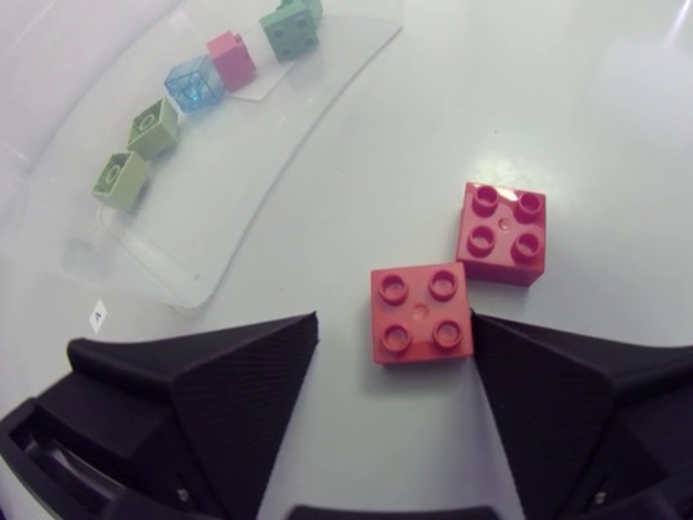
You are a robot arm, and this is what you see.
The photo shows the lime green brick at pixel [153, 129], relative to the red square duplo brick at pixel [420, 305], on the left.
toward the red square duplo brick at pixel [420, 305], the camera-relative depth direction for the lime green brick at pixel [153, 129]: closer
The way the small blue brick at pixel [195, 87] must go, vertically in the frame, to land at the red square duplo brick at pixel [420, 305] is down.
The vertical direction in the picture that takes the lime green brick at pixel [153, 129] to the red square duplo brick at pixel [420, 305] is down.
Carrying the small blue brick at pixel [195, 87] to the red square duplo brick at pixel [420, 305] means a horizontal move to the right in the frame.
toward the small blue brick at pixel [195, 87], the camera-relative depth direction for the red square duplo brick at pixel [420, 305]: farther
